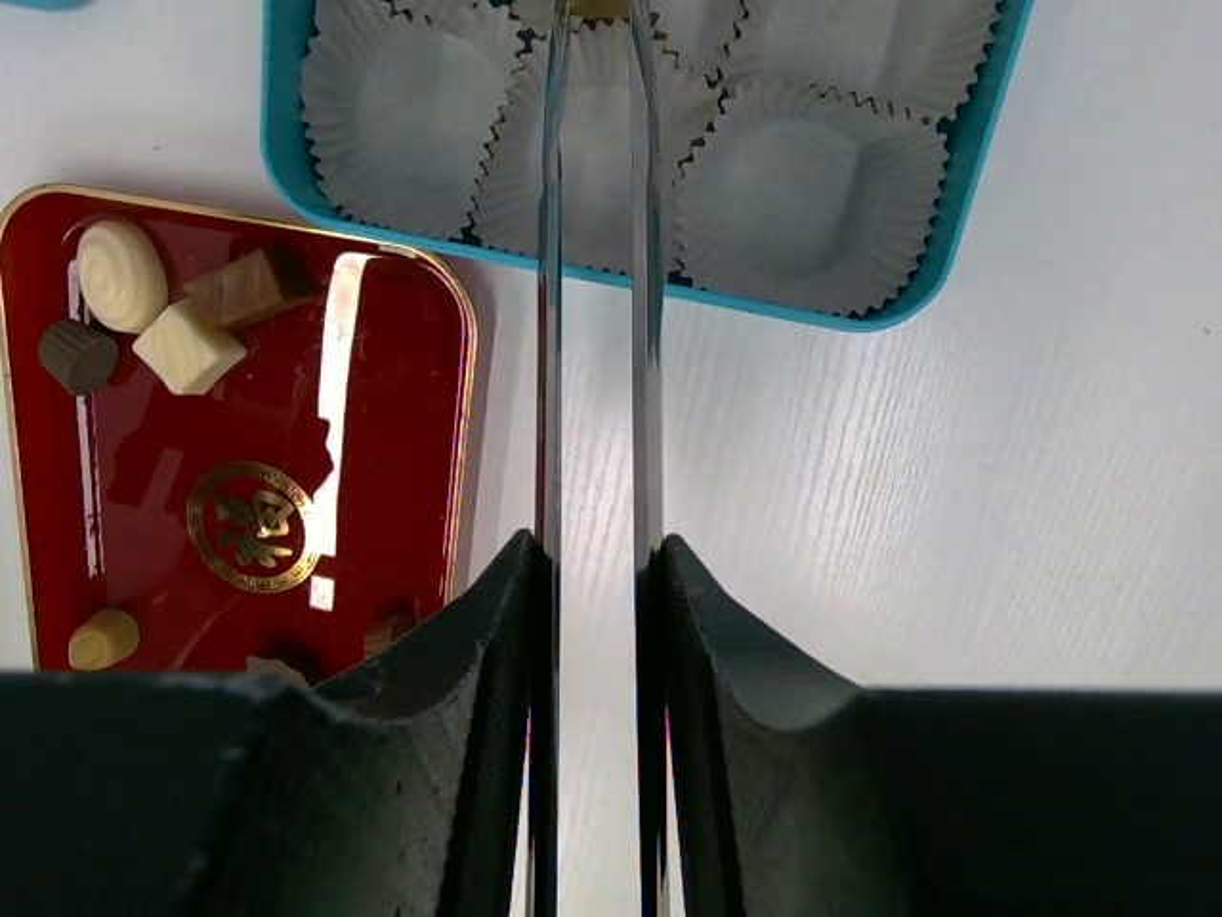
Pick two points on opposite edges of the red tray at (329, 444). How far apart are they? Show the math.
True span ≈ 16.4 cm
Opposite edges: (13, 427), (465, 433)
Apparent span = √((465 - 13)² + (433 - 427)²) = 452 px
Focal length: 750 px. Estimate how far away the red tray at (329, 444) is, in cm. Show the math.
Depth = focal length · true span / apparent span = 750 · 16.4 / 452 = 27.2 cm
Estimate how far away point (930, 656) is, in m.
0.284
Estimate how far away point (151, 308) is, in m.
0.259
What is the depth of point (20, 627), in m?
0.318
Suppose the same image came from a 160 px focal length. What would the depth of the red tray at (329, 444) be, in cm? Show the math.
Depth = focal length · true span / apparent span = 160 · 16.4 / 452 = 5.8 cm
